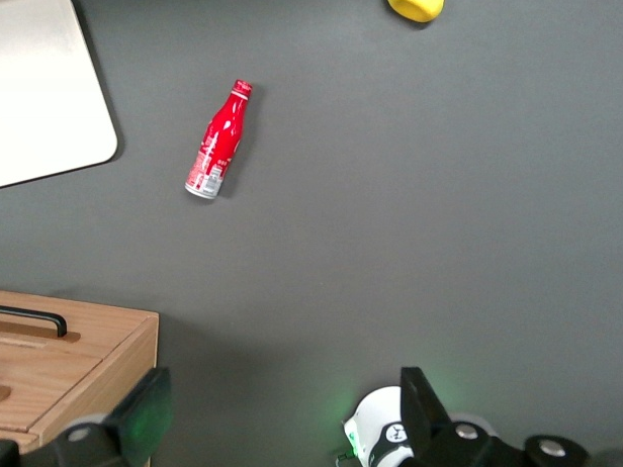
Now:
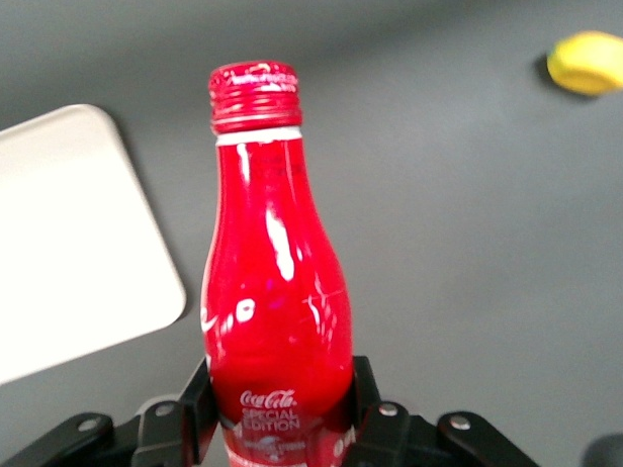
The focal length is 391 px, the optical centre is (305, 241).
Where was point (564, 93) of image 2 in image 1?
[404, 19]
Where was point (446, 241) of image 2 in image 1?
[310, 122]
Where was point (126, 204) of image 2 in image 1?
[78, 68]
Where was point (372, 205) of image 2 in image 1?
[257, 89]
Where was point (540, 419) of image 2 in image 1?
[374, 272]
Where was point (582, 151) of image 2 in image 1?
[414, 65]
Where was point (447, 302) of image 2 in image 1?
[309, 170]
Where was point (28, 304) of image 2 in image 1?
[1, 137]
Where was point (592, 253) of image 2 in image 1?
[418, 145]
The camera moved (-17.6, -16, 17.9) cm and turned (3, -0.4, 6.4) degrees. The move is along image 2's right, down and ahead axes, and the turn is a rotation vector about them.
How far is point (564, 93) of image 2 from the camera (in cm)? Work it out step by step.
Match in image 1: (404, 19)
Lens distortion: small
Corrected for the turn = (404, 19) rotated by (-3, 0.4, -6.4) degrees = (380, 36)
Shift in x = 380 - 564 = -184 px
Pixels from centre = 380 - 305 = 75 px
Depth = (focal length * move right - pixels from centre * move ahead) / shift = (391 * (-17.6) - 75 * 17.9) / (-184) = (-6881.6 - 1342.5) / (-184) = -8224.1 / (-184) = 44.7 cm
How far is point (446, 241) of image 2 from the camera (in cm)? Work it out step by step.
Match in image 1: (310, 122)
Lens distortion: small
Corrected for the turn = (310, 122) rotated by (-3, 0.4, -6.4) degrees = (301, 144)
Shift in x = 301 - 446 = -145 px
Pixels from centre = 301 - 305 = -4 px
Depth = (focal length * move right - pixels from centre * move ahead) / shift = (391 * (-17.6) - (-4) * 17.9) / (-145) = (-6881.6 - (-71.6)) / (-145) = -6810 / (-145) = 47.0 cm
